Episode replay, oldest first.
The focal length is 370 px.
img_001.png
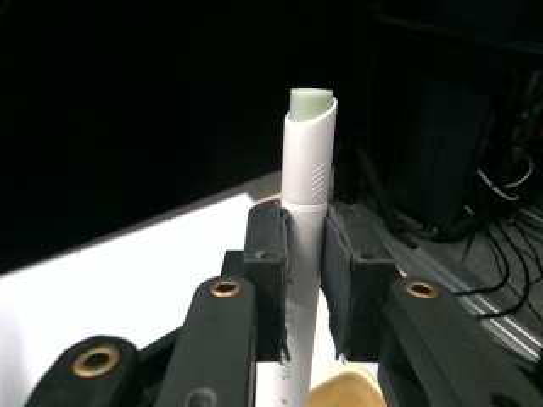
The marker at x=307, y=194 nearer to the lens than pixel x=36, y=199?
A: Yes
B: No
A

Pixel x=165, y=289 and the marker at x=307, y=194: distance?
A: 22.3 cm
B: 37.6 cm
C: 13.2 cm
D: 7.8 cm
B

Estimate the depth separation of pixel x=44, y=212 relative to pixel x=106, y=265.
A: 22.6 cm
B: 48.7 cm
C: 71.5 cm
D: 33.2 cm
B

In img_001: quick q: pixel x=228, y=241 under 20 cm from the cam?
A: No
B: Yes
A

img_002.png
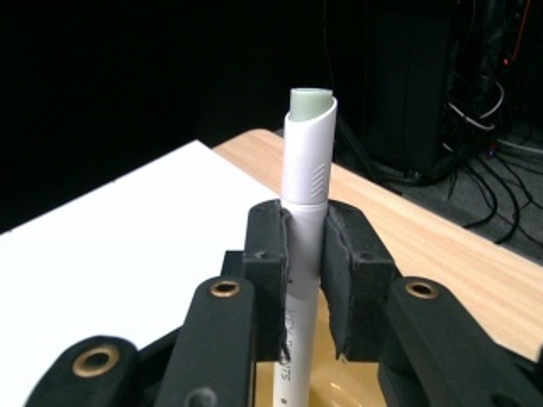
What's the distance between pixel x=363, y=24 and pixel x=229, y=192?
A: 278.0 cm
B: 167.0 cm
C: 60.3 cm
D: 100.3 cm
D

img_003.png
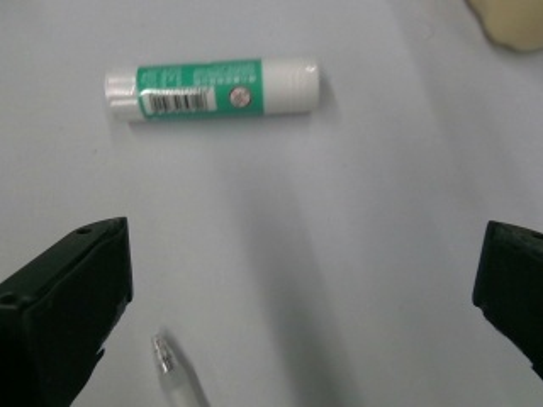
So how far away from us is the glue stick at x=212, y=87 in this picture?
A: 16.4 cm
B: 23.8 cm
A

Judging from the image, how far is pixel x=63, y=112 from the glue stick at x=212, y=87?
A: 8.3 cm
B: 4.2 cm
A

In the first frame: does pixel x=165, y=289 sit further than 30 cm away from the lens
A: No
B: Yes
B

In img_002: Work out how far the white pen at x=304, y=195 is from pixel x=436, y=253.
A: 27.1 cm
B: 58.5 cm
A

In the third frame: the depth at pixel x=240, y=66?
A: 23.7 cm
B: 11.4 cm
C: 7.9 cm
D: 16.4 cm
D

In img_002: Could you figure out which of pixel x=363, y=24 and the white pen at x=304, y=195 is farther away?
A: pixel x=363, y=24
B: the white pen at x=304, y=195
A

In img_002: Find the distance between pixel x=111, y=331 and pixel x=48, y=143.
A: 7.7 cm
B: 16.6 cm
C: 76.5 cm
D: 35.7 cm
C

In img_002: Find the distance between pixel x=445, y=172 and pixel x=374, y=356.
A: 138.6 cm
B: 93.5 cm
A

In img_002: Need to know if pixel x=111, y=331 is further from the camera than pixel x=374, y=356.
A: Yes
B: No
A

